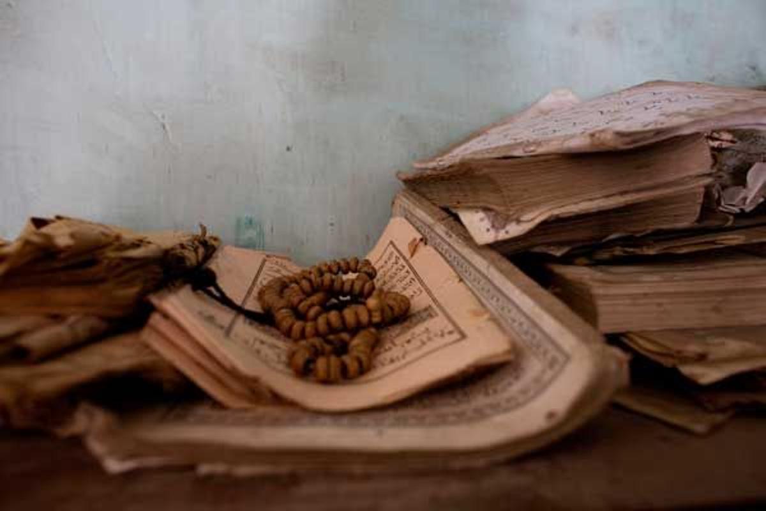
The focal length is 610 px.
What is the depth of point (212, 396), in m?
0.333
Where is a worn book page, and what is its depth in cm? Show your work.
Position in the image: (408, 425)
Endpoints: (106, 467), (611, 349)
Span in pixels = sqrt((611 - 106)^2 + (467 - 349)^2) = 519 px
True span: about 25.5 cm
Distance = focal length * true span / span in pixels = 610 * 25.5 / 519 = 30.0 cm
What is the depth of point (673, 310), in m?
0.410
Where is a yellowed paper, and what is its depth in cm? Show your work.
Position in the image: (398, 353)
Endpoints: (152, 301), (508, 338)
Span in pixels = sqrt((508 - 152)^2 + (338 - 301)^2) = 358 px
True span: about 22.0 cm
Distance = focal length * true span / span in pixels = 610 * 22.0 / 358 = 37.5 cm
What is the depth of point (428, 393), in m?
0.342
